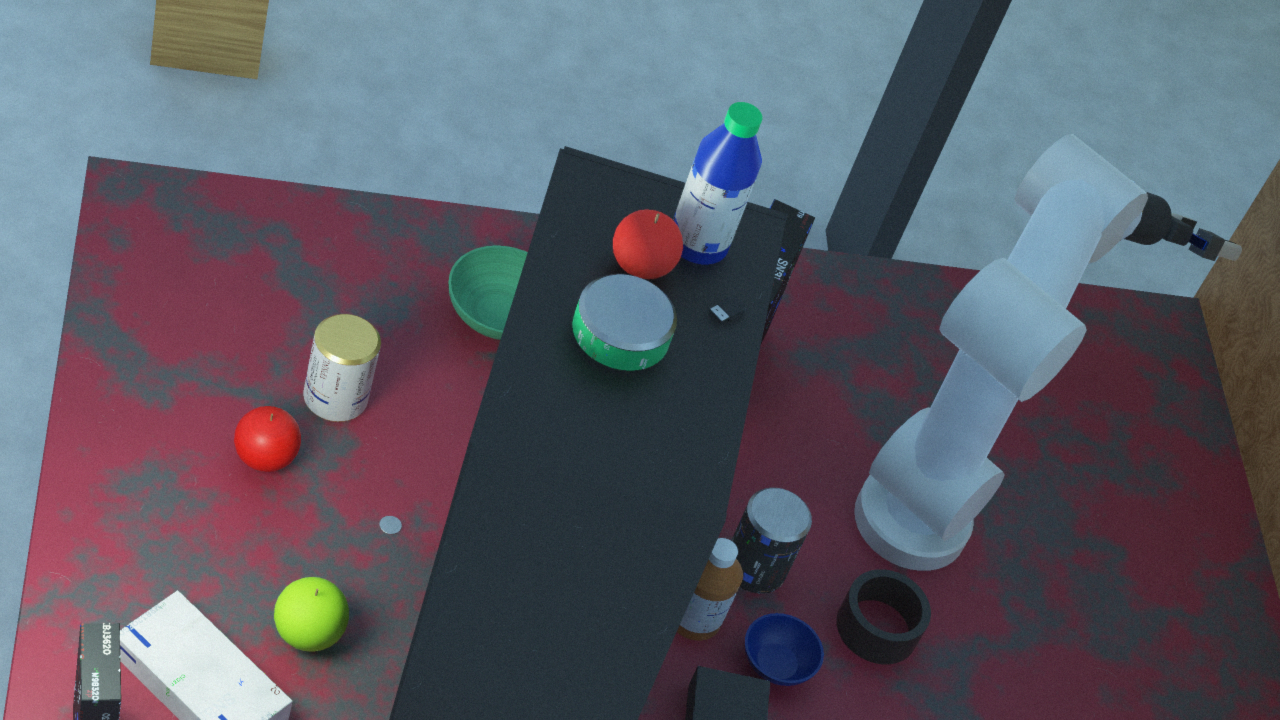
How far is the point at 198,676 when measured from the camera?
2323 millimetres

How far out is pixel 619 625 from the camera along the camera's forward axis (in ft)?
6.536

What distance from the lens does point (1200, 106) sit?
443.2cm

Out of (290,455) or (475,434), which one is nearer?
(475,434)

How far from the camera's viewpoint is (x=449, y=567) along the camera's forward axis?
1.976 m

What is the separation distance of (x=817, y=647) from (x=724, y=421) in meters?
0.674

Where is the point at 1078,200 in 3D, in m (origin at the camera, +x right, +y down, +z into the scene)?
(0.499, -0.182, 2.619)

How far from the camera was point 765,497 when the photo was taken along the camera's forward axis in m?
2.549

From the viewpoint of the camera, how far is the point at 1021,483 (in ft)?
9.187

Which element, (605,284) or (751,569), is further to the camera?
(751,569)

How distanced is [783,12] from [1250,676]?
1.977 meters

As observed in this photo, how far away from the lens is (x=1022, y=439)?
2.847 m

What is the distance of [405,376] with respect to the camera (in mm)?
2684

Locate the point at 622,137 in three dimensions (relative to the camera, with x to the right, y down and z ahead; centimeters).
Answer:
(-3.0, -38.7, 400.2)

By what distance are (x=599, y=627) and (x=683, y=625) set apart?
536 millimetres

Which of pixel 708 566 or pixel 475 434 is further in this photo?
pixel 708 566

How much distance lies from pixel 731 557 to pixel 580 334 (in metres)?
0.592

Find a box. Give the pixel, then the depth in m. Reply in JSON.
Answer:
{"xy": [98, 673], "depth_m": 2.164}
